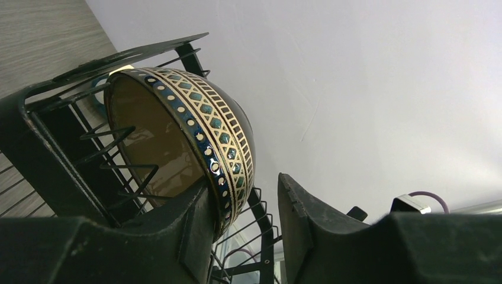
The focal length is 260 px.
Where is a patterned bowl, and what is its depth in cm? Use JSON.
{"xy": [190, 137], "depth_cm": 11.4}
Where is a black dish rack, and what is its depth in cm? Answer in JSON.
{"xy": [56, 148], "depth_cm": 9.3}
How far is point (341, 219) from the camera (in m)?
0.076
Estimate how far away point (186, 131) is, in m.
0.114
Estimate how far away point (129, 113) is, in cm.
16.7
